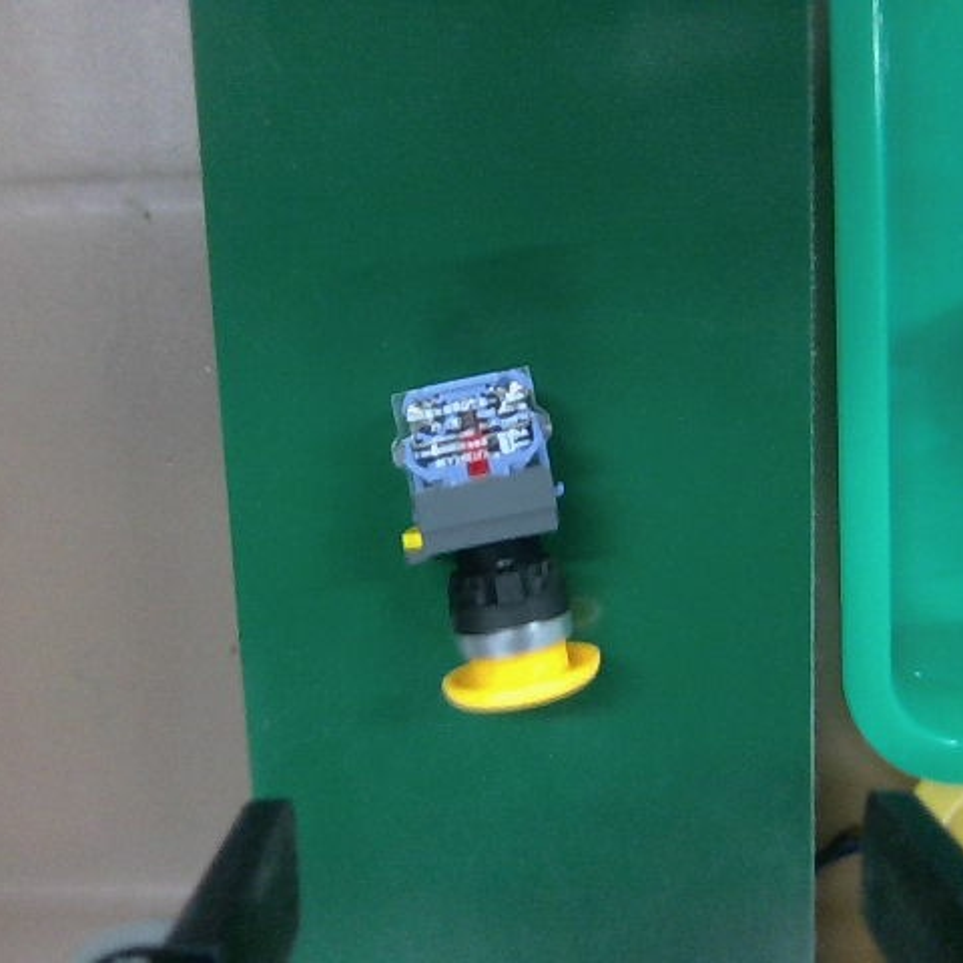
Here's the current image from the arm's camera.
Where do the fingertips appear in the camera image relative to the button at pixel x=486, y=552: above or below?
below
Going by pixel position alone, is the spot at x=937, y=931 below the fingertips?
yes
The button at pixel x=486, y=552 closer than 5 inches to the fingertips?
yes
